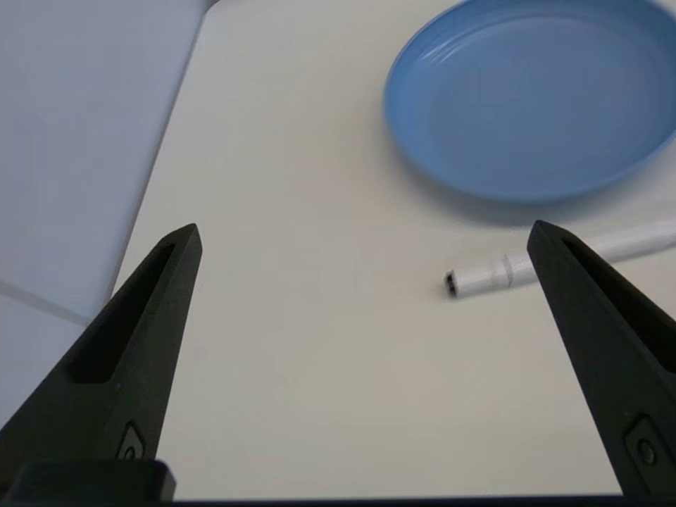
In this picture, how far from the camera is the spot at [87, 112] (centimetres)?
37.8
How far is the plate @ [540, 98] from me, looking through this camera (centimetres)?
33.5
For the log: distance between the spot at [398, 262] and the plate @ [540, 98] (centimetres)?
16.2
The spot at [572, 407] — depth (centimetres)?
24.2
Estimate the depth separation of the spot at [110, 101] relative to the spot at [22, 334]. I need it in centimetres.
8.9
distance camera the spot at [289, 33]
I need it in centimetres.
48.2
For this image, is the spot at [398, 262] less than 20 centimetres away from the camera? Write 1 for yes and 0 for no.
0
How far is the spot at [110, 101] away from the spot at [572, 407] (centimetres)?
42.6
